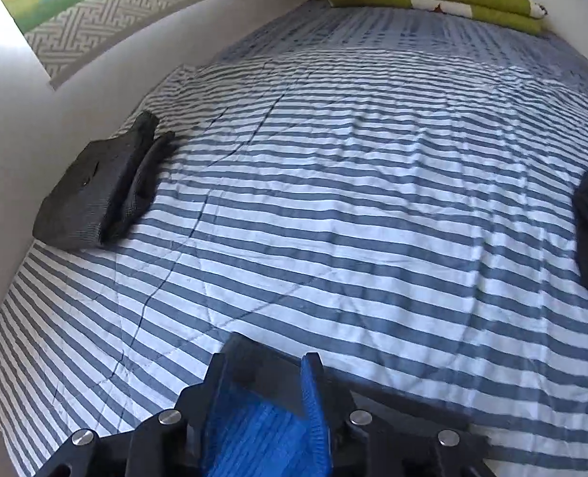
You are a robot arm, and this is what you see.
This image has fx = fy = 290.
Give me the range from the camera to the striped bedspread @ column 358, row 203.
26.4 cm
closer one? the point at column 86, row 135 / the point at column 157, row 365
The point at column 157, row 365
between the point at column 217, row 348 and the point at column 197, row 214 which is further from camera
The point at column 197, row 214
